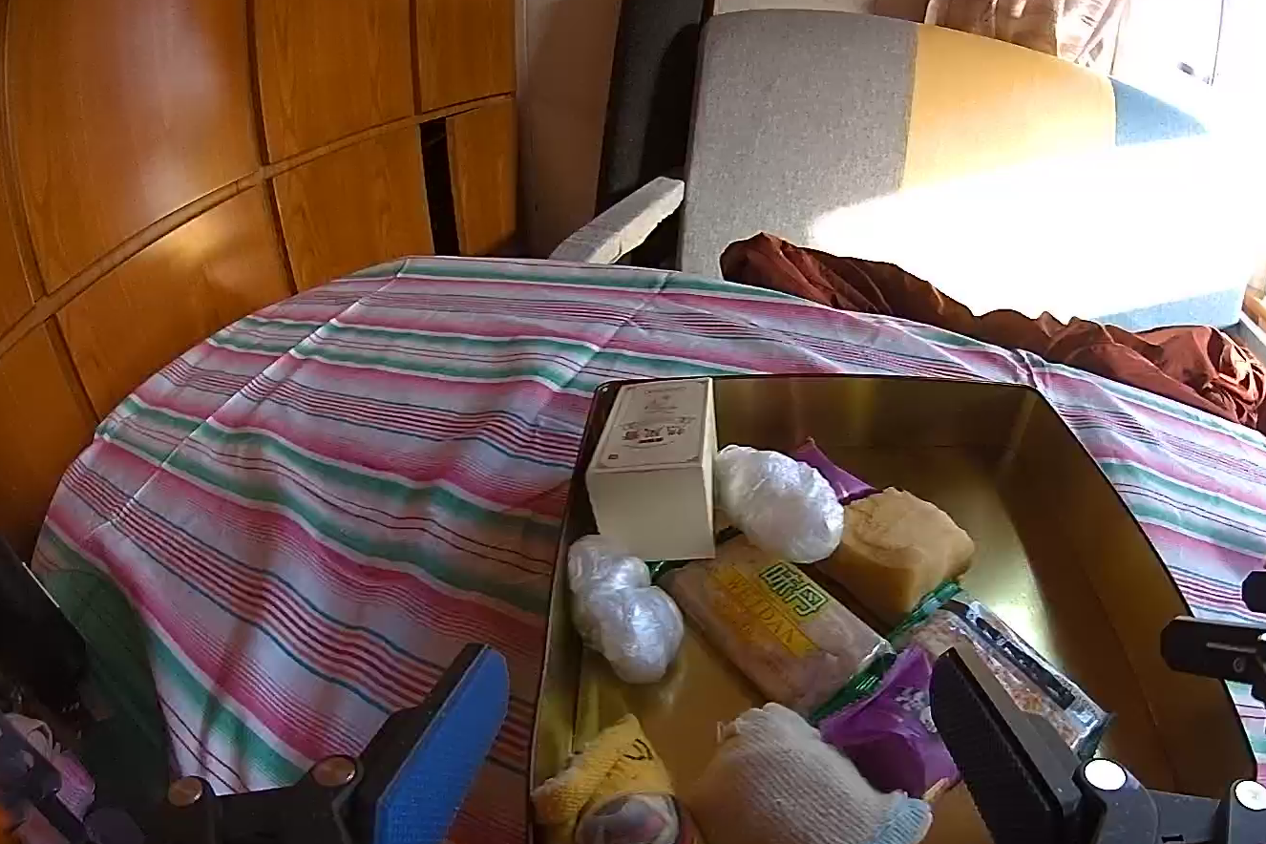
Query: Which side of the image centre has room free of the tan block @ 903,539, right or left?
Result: left
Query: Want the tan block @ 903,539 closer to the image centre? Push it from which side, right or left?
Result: right
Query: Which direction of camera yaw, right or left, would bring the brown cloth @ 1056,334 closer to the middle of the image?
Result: right
